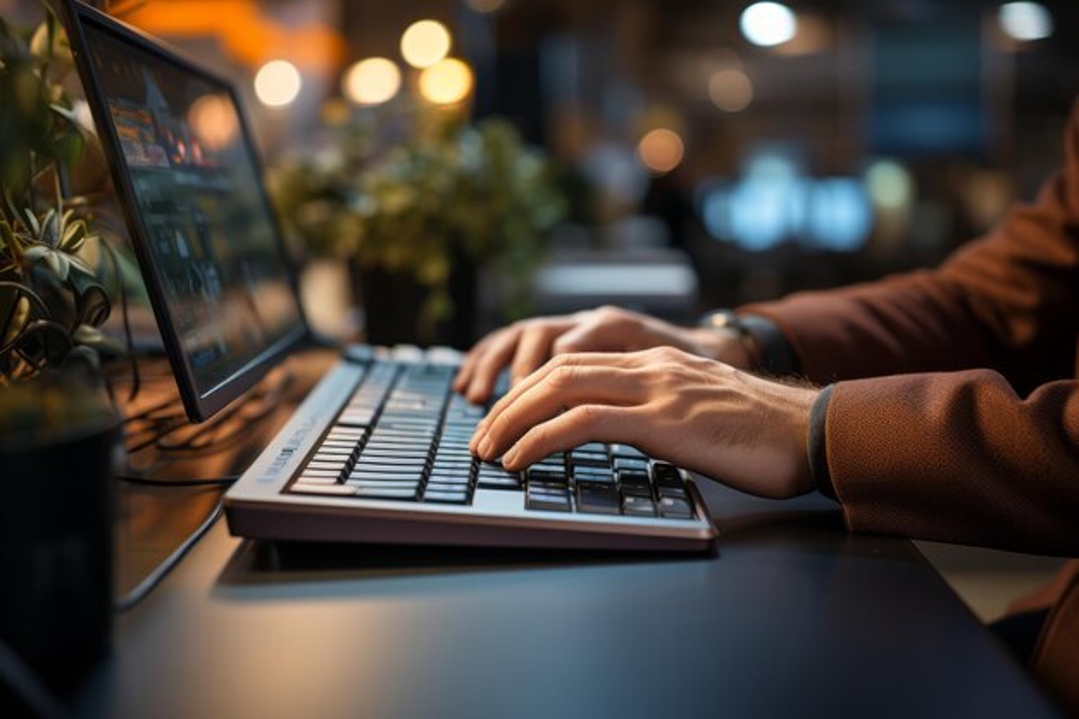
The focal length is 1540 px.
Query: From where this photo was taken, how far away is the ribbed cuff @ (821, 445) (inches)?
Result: About 34.5 inches.
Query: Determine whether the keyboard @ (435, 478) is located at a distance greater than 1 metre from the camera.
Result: No.
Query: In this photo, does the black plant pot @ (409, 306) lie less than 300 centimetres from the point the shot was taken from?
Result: Yes.
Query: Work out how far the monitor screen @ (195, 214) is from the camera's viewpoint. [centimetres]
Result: About 106.6 centimetres.
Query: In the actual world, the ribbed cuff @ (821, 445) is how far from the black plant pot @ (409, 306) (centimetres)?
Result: About 89.2 centimetres.
